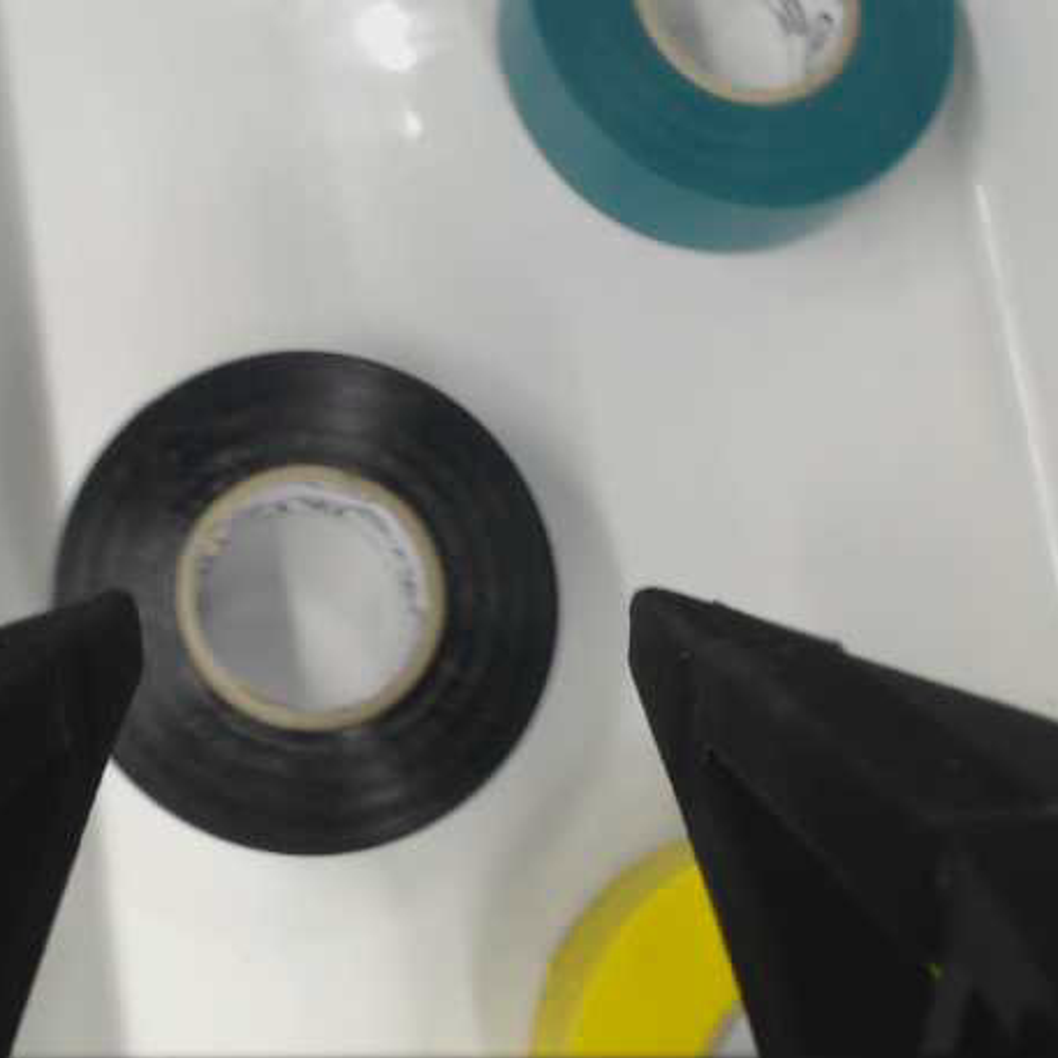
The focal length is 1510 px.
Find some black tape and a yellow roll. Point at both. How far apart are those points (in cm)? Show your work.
Black tape: at (262, 785), depth ≈ 20.5 cm
Yellow roll: at (642, 985), depth ≈ 21.0 cm
Gap in the image plane ≈ 6.0 cm
Depth gap = 21.0 - 20.5 = 0.5 cm
Distance = √(gap in the image plane² + depth gap²) = √(6.0² + 0.5²) = 6.0 cm
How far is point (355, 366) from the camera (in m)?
0.216
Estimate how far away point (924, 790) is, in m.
0.092
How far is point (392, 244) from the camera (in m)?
0.242
